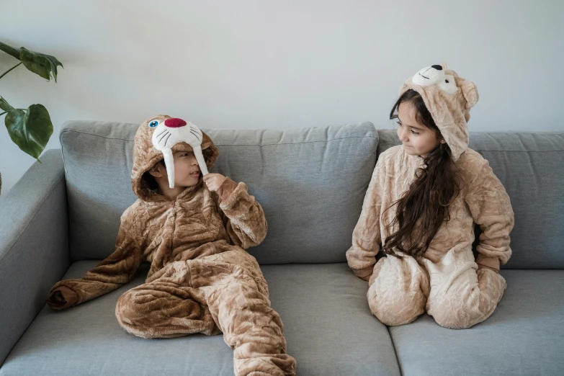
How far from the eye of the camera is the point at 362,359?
148 centimetres

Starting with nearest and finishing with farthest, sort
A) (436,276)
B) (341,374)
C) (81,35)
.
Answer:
(341,374), (436,276), (81,35)

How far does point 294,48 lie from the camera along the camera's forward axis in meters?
2.08

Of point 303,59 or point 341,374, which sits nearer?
point 341,374

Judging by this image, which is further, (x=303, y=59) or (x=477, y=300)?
(x=303, y=59)

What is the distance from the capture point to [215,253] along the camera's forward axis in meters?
1.77

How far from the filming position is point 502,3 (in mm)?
2037

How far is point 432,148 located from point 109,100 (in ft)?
4.21

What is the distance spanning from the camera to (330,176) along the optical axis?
74.3 inches

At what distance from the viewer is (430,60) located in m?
2.11

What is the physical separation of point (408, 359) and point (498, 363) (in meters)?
0.24

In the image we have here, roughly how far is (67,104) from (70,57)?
187mm

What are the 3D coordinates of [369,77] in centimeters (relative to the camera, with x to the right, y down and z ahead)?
(35, -45, 213)

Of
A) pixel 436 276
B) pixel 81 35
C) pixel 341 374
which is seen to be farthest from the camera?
pixel 81 35

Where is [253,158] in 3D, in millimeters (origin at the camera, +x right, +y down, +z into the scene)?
(-101, -105, 1896)

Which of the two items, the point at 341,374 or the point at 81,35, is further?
the point at 81,35

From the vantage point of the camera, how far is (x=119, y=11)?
6.61 ft

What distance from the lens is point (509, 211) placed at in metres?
1.76

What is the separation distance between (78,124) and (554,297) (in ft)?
5.72

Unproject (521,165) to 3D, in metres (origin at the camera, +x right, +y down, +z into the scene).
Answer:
(0.85, -0.08, 1.88)

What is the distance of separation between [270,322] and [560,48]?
159cm

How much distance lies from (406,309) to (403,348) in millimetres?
137

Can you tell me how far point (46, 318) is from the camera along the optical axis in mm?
1645
